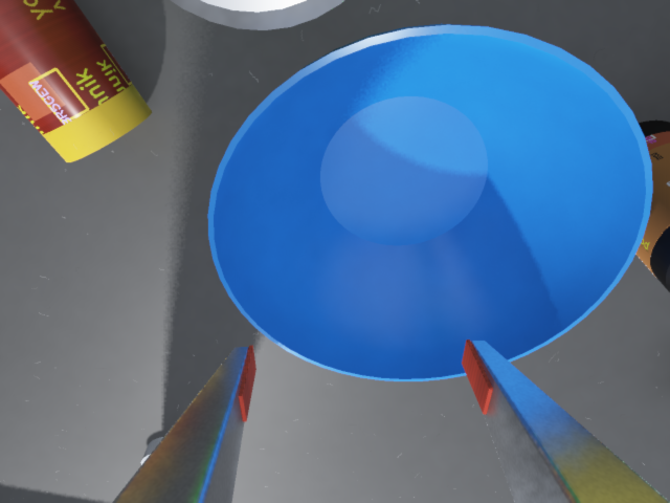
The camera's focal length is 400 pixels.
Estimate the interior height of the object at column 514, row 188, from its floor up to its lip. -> approximately 7.2 centimeters
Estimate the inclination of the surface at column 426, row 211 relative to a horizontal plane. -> approximately 0°
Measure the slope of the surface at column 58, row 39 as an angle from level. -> approximately 55°
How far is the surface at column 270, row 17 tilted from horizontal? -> approximately 45°
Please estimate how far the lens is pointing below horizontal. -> approximately 52°
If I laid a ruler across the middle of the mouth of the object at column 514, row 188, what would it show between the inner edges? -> approximately 17.7 centimeters
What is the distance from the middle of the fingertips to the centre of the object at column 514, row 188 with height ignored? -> approximately 2.9 centimeters
